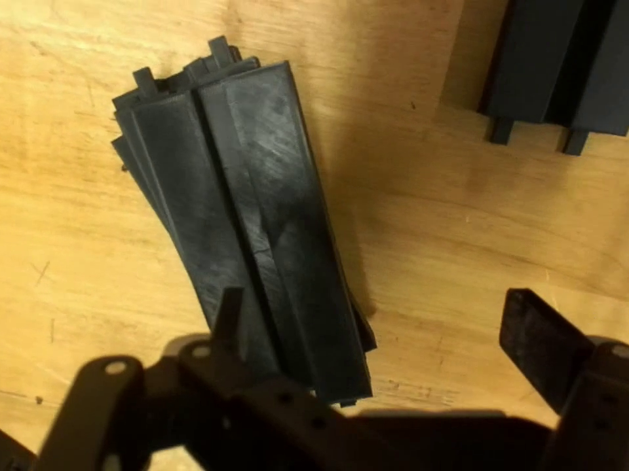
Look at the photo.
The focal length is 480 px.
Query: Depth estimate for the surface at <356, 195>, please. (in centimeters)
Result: 24.8 cm
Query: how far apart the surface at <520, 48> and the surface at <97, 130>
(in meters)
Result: 0.201 m
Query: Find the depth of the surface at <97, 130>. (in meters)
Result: 0.237 m
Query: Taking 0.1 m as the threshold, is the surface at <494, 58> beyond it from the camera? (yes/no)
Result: Yes
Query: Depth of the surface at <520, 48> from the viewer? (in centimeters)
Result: 21.1 cm
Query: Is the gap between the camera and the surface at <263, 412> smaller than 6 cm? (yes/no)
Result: No
